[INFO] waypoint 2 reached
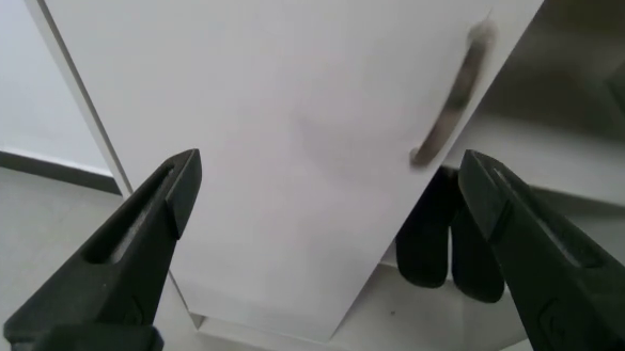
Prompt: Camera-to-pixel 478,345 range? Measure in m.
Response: 0.518

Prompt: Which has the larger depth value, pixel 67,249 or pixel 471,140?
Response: pixel 67,249

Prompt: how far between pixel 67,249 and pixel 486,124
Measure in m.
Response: 0.783

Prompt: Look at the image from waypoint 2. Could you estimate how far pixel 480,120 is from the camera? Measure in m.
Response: 0.358

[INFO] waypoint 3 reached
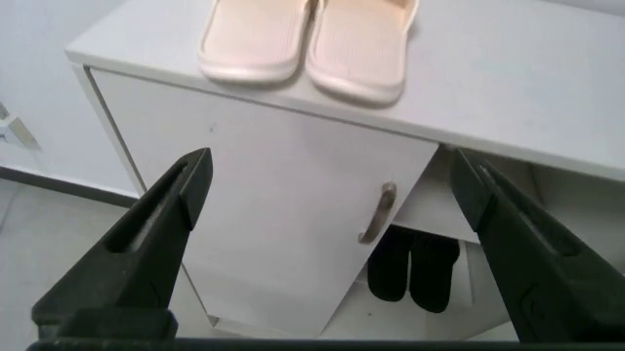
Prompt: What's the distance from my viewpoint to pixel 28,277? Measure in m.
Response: 0.752

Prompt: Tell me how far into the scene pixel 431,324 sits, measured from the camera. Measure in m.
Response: 0.651

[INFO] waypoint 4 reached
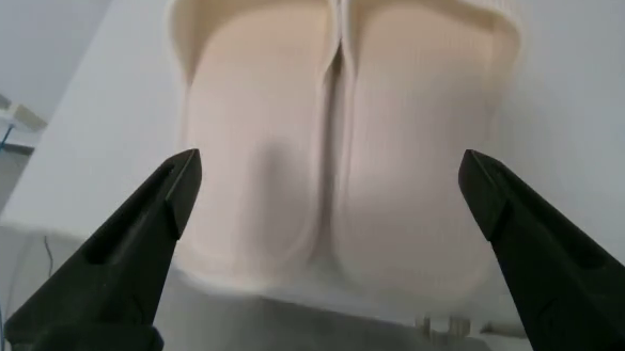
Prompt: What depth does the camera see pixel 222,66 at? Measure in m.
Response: 0.212

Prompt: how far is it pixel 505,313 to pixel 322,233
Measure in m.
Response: 0.096

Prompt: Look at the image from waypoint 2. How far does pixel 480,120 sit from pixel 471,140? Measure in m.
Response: 0.029

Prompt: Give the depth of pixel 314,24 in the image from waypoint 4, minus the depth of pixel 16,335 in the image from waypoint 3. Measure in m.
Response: -0.459

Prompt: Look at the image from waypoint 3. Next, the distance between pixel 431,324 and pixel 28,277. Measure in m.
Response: 0.928

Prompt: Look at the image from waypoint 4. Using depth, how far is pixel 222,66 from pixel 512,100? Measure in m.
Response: 0.180

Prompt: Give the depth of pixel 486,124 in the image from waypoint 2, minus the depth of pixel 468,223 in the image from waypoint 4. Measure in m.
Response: 0.172

